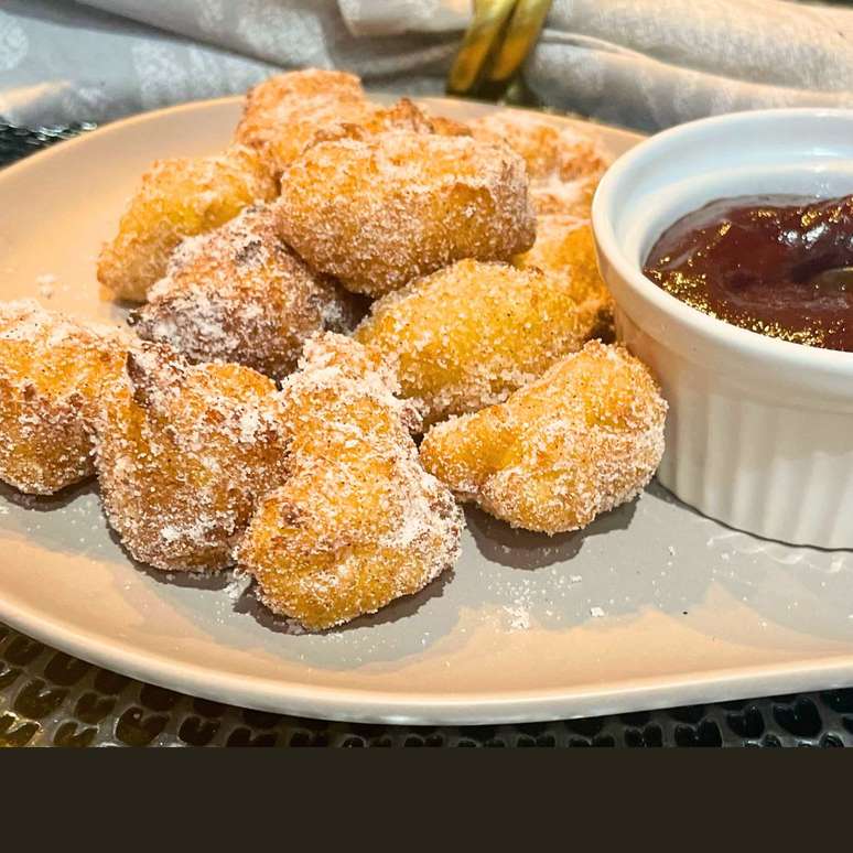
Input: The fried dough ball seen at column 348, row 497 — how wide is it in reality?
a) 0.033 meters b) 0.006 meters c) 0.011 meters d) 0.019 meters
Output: a
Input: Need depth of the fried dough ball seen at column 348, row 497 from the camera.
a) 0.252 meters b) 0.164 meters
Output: a
